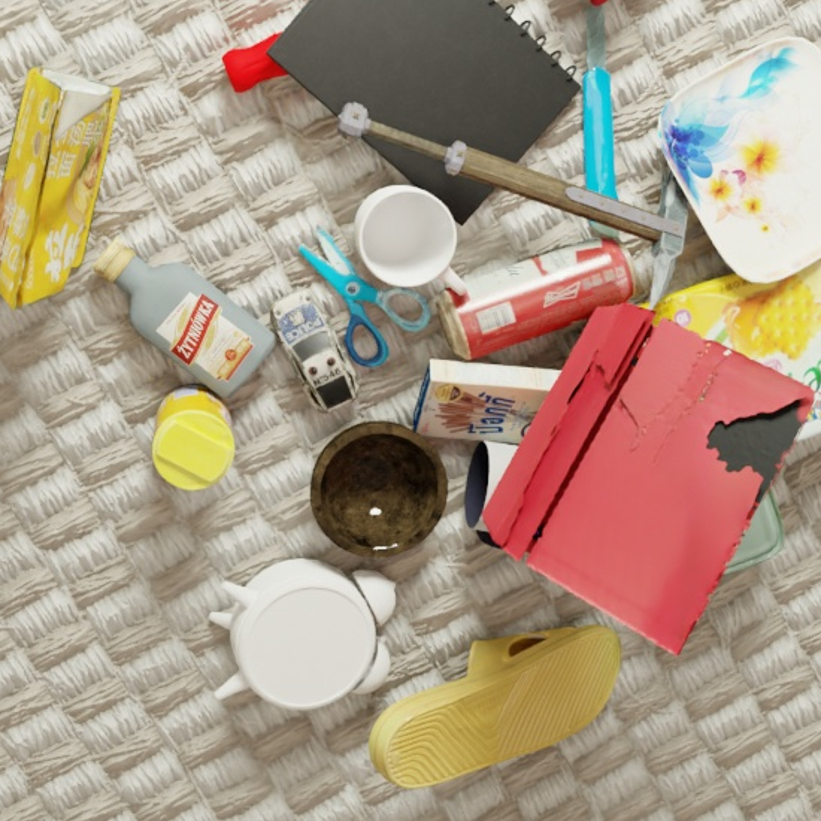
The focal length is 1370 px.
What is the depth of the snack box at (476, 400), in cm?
121.1
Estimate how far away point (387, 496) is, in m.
1.188
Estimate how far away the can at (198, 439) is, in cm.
116.4
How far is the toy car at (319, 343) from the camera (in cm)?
119.7
